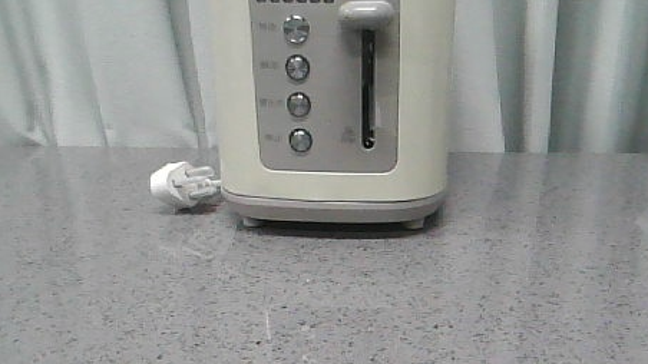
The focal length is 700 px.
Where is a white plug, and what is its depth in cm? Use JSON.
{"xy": [182, 184], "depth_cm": 48.1}
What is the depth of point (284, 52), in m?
0.399
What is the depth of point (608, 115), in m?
0.679
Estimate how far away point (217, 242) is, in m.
0.441
